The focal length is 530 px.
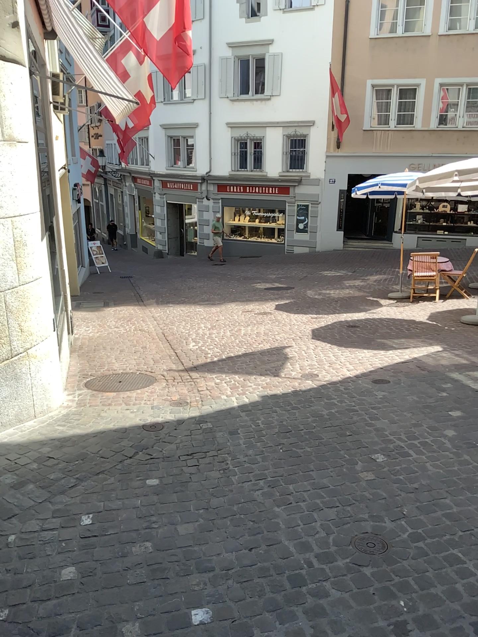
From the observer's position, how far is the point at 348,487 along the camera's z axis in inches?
124

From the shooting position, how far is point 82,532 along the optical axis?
9.07ft

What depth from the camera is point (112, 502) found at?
120 inches

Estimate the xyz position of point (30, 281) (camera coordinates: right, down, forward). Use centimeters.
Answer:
(-160, -27, 404)

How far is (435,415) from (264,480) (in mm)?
1666

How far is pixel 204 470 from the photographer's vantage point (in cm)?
343

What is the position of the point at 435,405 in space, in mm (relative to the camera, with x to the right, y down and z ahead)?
(1612, 733, 4371)

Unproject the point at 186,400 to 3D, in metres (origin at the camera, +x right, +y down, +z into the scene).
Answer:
(-0.47, 0.75, 4.72)

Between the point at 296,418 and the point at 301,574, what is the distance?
1883 millimetres

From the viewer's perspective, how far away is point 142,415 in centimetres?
436

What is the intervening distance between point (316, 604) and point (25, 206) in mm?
3191

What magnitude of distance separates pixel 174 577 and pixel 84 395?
254 centimetres

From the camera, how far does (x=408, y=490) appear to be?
3086 mm

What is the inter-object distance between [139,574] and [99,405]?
7.30ft

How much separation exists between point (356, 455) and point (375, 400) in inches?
42.5

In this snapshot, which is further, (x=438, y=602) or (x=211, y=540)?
(x=211, y=540)

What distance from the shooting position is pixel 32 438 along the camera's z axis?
380cm

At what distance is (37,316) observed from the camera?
4191 millimetres

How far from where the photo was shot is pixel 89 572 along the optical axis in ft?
8.08
